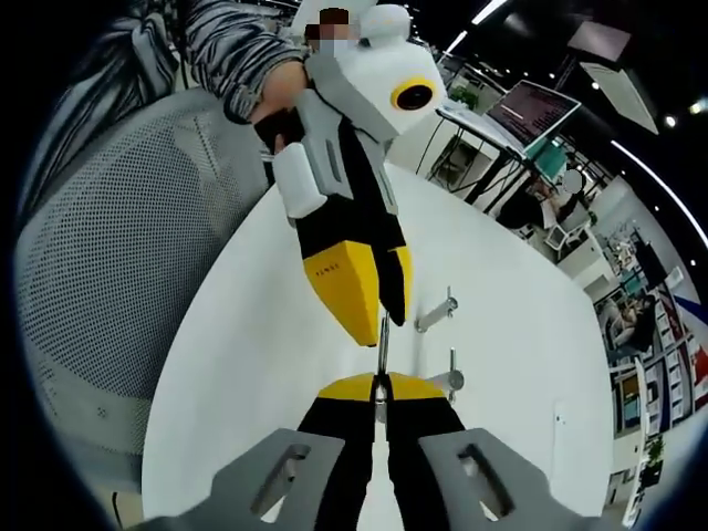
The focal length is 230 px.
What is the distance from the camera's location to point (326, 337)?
0.723ft

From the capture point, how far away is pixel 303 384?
0.19 metres

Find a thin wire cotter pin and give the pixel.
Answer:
(382, 346)

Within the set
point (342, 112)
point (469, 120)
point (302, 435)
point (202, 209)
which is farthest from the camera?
point (469, 120)

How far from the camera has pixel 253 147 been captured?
25.3 cm

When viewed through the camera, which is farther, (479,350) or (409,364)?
(479,350)

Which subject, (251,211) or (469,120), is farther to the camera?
(469,120)

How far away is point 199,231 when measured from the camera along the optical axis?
211 millimetres

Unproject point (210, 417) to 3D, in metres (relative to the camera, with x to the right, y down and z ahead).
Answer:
(-0.132, 0.123, 0.135)

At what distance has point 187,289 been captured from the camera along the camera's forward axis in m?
0.20

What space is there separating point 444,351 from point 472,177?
2156 millimetres

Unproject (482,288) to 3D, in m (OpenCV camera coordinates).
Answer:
(0.193, 0.028, 0.360)

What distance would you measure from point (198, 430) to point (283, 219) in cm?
25.7

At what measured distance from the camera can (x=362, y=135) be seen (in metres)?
0.14

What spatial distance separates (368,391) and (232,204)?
0.27m

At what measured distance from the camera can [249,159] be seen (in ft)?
0.83

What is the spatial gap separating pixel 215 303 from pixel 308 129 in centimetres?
18.4

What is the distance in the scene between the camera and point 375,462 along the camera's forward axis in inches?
6.42
